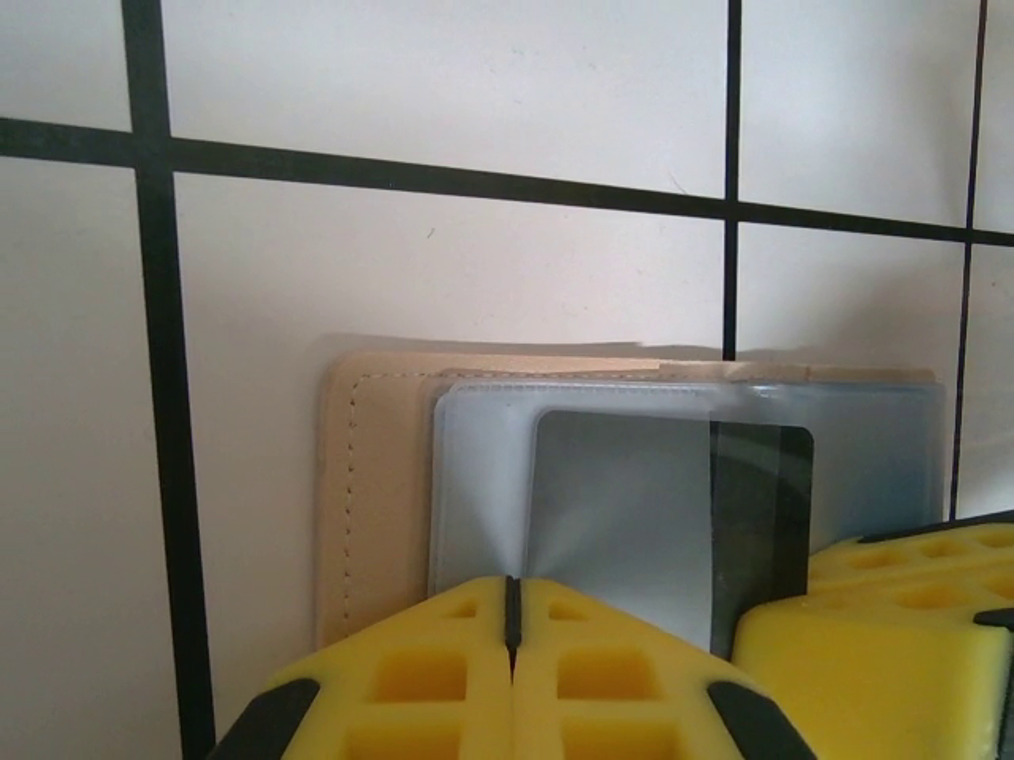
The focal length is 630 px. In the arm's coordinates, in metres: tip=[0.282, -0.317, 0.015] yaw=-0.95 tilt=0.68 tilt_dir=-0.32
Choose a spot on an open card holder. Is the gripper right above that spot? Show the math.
Open card holder: pixel (373, 477)
Going straight down, the gripper lands at: (486, 593)
Gap right in the picture: about -0.019 m
Gap up in the picture: about 0.021 m
Picture right, in the arm's axes = (cos(yaw), sin(yaw)) = (cos(-0.95), sin(-0.95)) = (0.582, -0.813)
Picture up, in the arm's axes = (-sin(yaw), cos(yaw)) = (0.813, 0.582)
Move = gap right * picture right + gap up * picture up = -0.019 * (0.582, -0.813) + 0.021 * (0.813, 0.582) = (0.006, 0.028) m
Target = tip + move = (0.282, -0.317) + (0.006, 0.028) = (0.288, -0.289) m
Distance to move = sqrt(0.006^2 + 0.028^2) = 0.029 m
Lined up (within 0.02 m)? 0.029 >= 0.02, so no
